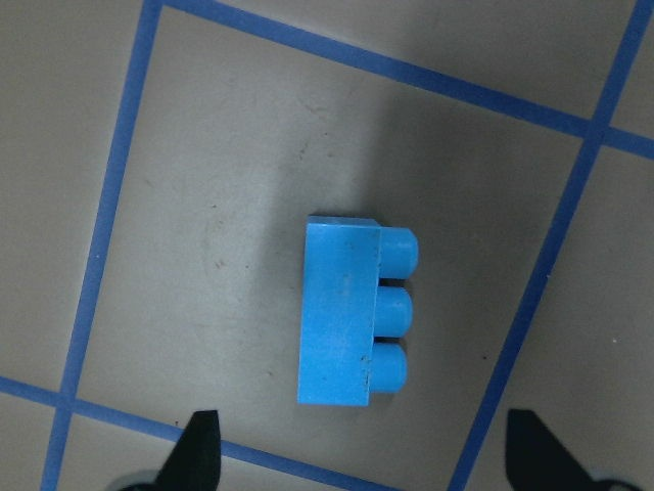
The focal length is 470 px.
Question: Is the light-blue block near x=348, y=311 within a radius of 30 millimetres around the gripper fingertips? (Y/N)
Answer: N.

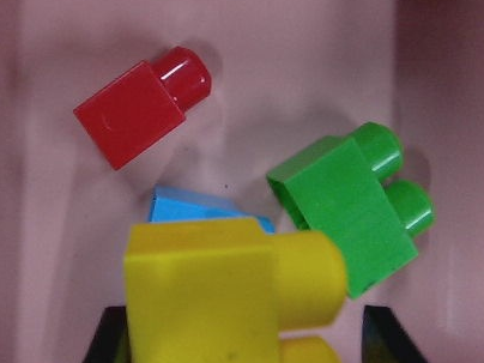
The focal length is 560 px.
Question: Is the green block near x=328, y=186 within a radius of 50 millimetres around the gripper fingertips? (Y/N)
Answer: N.

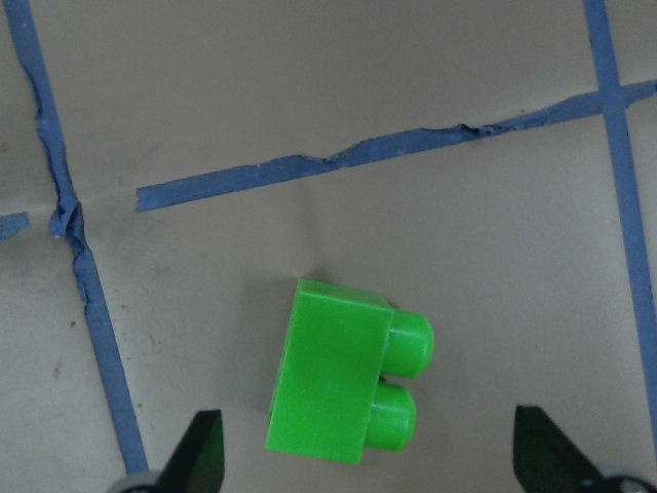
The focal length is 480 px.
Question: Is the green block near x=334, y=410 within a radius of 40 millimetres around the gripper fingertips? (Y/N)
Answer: Y.

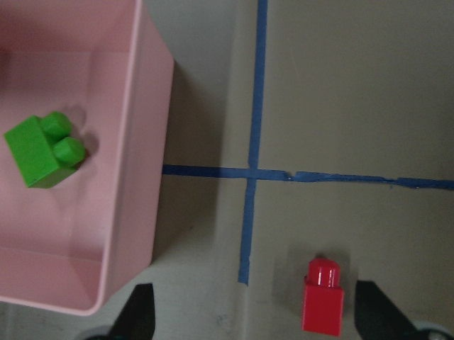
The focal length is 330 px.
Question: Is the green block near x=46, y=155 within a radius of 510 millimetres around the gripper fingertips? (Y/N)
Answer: Y.

